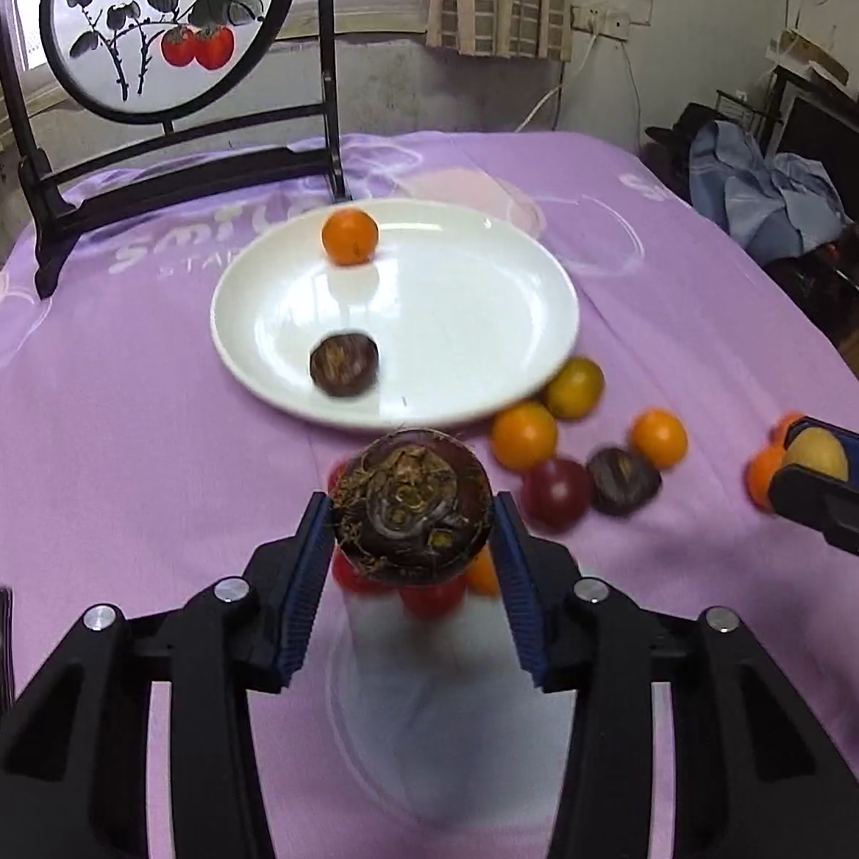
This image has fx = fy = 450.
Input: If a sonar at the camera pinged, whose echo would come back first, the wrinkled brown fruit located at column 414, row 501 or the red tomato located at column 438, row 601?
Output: the wrinkled brown fruit
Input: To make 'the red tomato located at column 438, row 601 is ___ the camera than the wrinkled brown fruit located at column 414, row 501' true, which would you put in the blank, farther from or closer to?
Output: farther from
